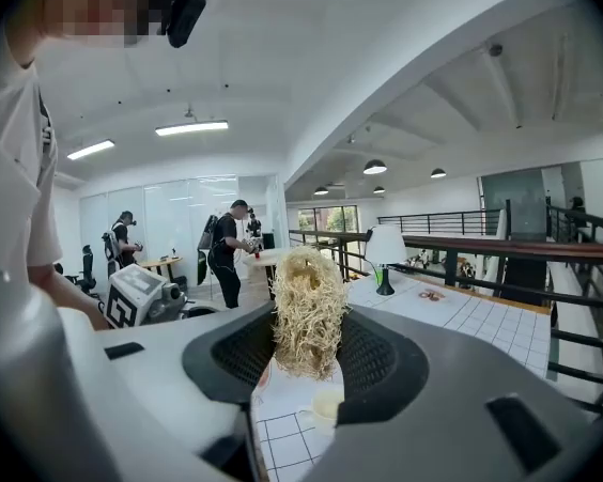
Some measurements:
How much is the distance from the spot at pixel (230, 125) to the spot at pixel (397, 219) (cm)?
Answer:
around 668.3 cm
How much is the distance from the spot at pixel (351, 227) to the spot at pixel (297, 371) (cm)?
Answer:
around 671.7 cm
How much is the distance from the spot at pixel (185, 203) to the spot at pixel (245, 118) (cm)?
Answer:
around 222.1 cm
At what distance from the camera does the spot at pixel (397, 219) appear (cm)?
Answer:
around 611.3 cm
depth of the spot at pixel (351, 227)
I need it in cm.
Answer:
around 645.4 cm
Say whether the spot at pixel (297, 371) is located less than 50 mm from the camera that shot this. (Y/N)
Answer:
N
